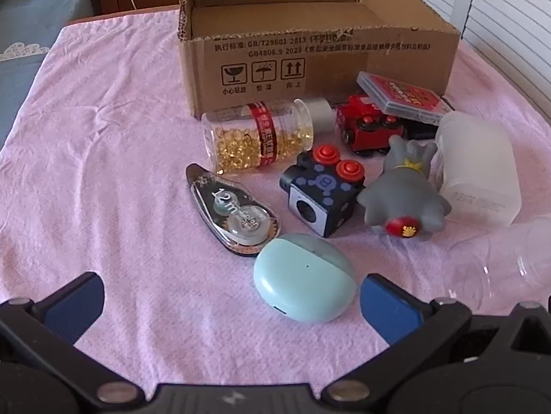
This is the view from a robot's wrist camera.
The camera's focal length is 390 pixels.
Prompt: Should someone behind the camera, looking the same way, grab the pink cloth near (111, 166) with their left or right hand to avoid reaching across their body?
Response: Left

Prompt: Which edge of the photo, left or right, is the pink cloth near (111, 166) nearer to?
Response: Left

